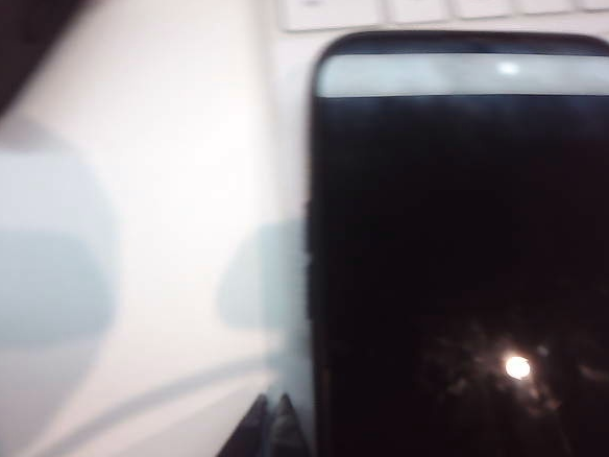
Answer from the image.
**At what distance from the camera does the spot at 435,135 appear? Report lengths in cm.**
10.4

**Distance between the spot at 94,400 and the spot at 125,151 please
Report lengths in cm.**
5.9

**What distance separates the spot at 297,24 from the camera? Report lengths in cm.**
12.9

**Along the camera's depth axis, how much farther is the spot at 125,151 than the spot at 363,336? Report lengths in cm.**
2.5

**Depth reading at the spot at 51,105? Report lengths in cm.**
12.4

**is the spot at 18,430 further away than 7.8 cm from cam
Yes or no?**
Yes

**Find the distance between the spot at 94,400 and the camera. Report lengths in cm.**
10.3

